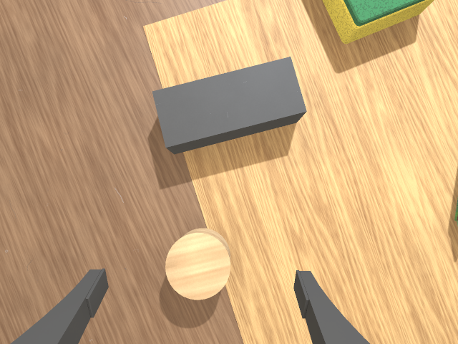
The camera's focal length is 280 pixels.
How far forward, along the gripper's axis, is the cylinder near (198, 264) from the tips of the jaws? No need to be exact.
Around 0.03 m forward.
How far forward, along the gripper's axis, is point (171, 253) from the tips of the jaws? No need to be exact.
Around 0.04 m forward.
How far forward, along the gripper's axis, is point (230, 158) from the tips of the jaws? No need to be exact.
Around 0.10 m forward.
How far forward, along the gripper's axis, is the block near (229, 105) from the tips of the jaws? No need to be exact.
Around 0.09 m forward.
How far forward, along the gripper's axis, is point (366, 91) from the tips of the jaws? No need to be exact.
Around 0.12 m forward.
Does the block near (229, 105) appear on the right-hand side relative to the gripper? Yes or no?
Yes
